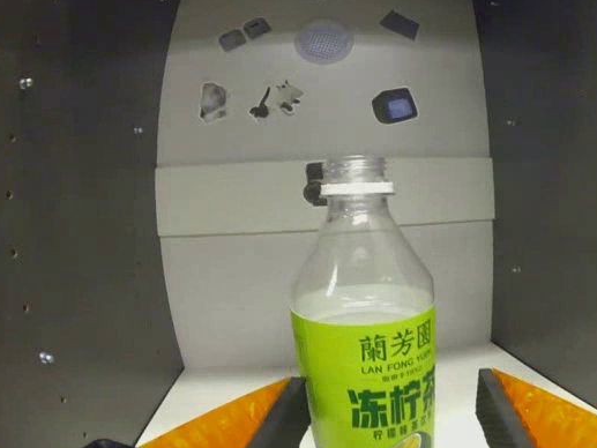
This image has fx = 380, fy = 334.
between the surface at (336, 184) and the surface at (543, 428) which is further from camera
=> surface at (336, 184)
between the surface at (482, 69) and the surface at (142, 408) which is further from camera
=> surface at (482, 69)
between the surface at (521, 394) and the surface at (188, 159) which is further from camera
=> surface at (188, 159)
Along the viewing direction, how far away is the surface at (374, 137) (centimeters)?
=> 34.1
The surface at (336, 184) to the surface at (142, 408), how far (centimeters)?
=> 26.9
